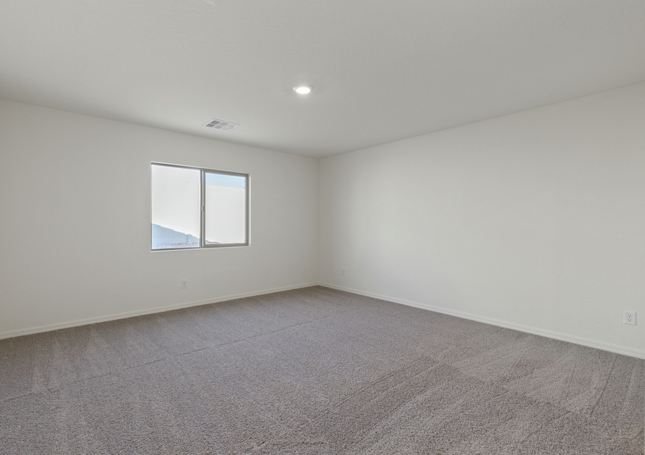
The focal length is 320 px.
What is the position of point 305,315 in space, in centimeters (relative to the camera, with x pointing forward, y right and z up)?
(430, -23, -117)

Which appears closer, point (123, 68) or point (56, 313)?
point (123, 68)

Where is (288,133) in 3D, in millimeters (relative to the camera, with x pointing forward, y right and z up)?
(4582, -483, 1340)

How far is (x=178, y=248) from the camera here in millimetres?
4691

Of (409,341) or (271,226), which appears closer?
(409,341)

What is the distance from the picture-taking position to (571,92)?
10.5 feet

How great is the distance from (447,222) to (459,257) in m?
0.50

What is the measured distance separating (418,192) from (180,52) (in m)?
3.48

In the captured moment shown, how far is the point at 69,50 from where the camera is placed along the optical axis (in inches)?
95.2

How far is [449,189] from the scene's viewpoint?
4.38 meters

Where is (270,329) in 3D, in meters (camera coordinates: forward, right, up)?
(3.74, -0.60, -1.18)

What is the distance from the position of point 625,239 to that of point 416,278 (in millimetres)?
2337

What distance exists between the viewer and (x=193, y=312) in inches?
173

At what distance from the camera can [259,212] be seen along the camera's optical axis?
5.49 meters

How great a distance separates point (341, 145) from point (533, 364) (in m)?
3.84

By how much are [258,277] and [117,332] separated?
2.27 meters

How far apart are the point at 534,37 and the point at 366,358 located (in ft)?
9.31

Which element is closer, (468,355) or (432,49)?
(432,49)

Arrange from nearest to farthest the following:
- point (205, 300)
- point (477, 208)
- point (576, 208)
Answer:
point (576, 208)
point (477, 208)
point (205, 300)

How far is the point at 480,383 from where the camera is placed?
246 centimetres

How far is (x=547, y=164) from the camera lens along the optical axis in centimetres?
351

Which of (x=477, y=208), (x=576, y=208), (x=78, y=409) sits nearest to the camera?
(x=78, y=409)

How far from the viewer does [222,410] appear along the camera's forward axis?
6.91 feet
